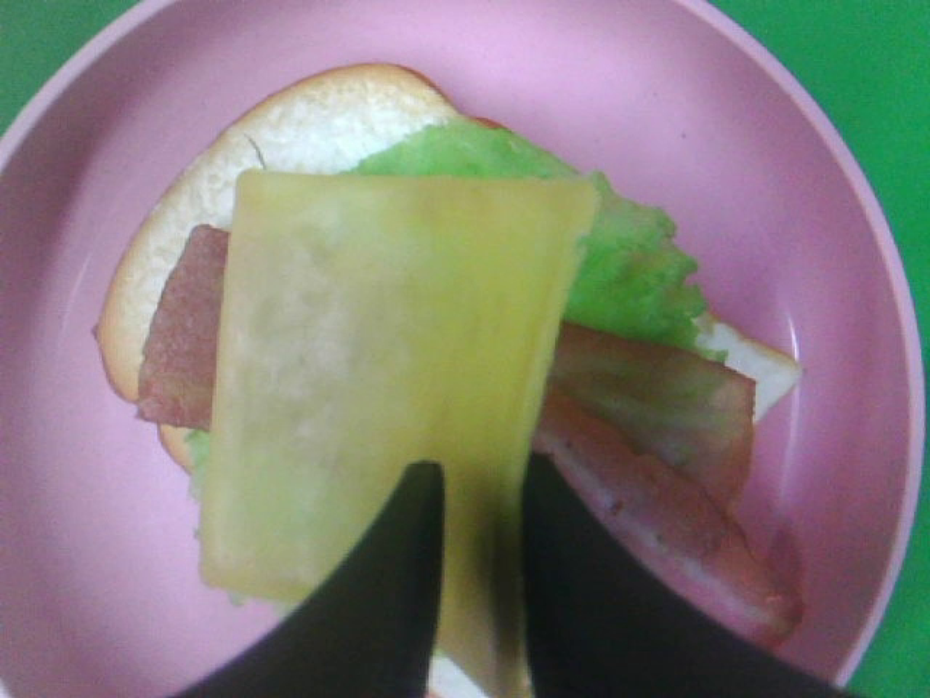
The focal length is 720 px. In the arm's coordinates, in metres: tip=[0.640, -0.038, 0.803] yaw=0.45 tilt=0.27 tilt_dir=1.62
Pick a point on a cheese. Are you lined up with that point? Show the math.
Cheese: at (378, 378)
Spot straight below the gripper: (465, 511)
Offset right in the picture ≈ -0.014 m
Offset up in the picture ≈ 0.021 m
Picture right, in the arm's axes = (cos(yaw), sin(yaw)) = (cos(0.45), sin(0.45)) = (0.900, 0.435)
Picture up, in the arm's axes = (-sin(yaw), cos(yaw)) = (-0.435, 0.900)
Move = offset right × picture right + offset up × picture up = -0.014 × (0.900, 0.435) + 0.021 × (-0.435, 0.900) = (-0.022, 0.013) m
New position = tip + move = (0.640, -0.038) + (-0.022, 0.013) = (0.618, -0.025) m
Length of the move = √((-0.022)² + 0.013²) = 0.026 m
Lined up (within 0.02 m)? 0.026 ≥ 0.02, so no
